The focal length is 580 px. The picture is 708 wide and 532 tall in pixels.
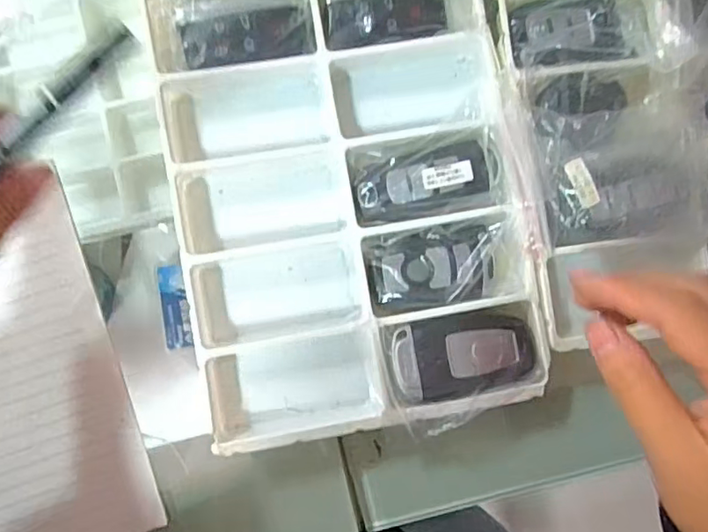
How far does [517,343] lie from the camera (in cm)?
29.6

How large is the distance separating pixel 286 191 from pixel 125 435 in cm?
15.2

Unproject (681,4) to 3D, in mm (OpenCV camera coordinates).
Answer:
(170, -136, 301)

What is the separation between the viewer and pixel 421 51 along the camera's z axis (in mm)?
308

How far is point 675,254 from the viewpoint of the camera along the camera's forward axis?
298mm

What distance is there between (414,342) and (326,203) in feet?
0.289

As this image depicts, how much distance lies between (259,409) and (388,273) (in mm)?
97

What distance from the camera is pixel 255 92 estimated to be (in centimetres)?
31.1

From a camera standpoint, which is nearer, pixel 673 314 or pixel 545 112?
pixel 673 314

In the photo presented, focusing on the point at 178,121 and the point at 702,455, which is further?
the point at 178,121

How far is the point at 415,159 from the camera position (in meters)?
0.295

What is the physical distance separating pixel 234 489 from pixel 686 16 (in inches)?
13.50

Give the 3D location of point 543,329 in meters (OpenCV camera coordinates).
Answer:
(0.096, 0.032, 0.294)

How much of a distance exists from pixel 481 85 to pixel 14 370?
0.280 meters

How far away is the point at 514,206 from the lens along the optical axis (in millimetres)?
295

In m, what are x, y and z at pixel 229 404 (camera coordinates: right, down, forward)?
(-0.065, 0.072, 0.300)

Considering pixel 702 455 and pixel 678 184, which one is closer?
pixel 702 455

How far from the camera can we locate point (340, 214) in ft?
1.022

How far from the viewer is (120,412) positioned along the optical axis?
29.7 cm

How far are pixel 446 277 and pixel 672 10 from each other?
0.182 m

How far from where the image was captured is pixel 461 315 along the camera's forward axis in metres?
0.298
